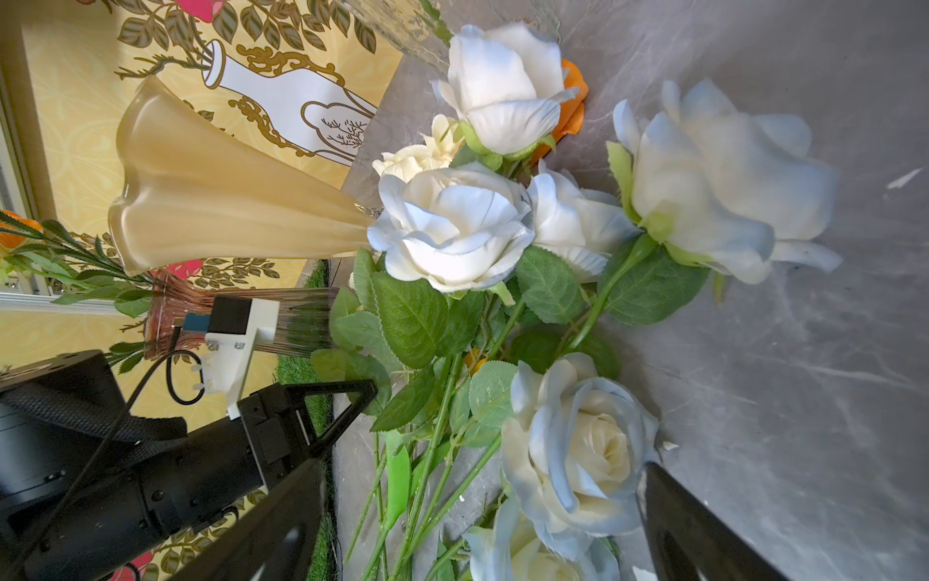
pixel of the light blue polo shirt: Not visible.
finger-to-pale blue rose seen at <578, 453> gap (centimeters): 6.9
